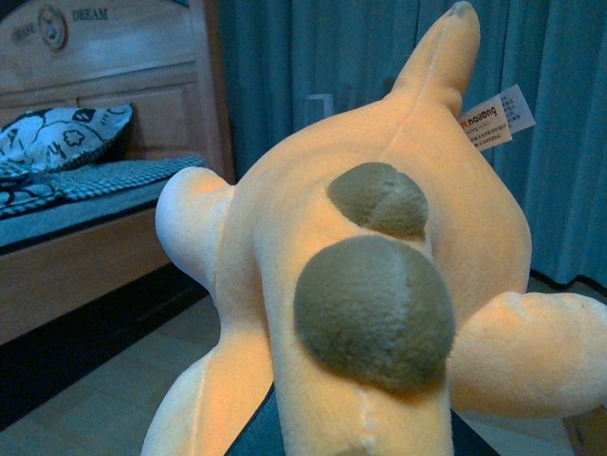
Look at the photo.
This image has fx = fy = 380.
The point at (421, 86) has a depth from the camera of 6.5 in.
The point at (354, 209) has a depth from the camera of 2.8 in.
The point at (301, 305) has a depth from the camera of 2.5 in.
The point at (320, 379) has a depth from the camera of 2.4 in.
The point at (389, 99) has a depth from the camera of 6.4 in.
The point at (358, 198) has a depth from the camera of 2.8 in.
